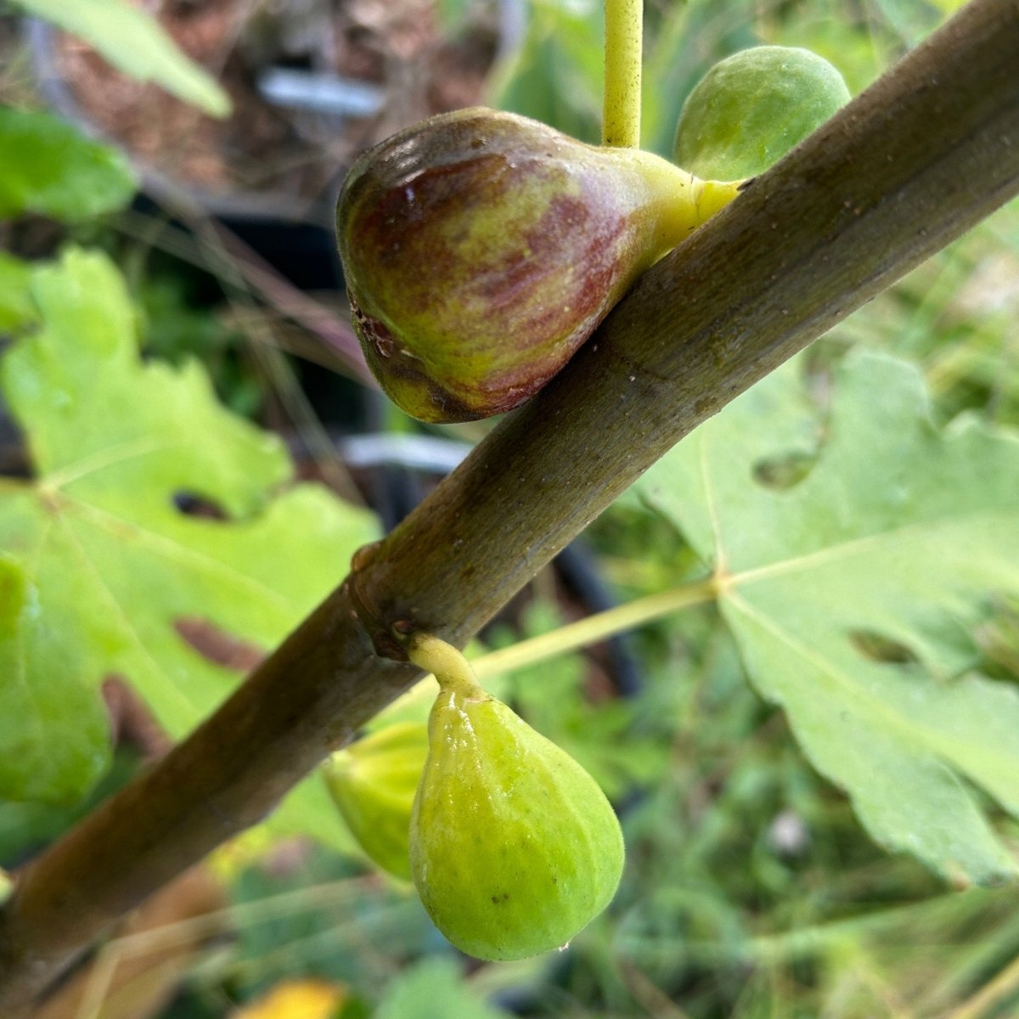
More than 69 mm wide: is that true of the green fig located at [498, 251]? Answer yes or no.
No.
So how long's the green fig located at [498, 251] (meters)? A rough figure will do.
My estimate is 0.05 m.
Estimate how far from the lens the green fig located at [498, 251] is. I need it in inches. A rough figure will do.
About 7 in.
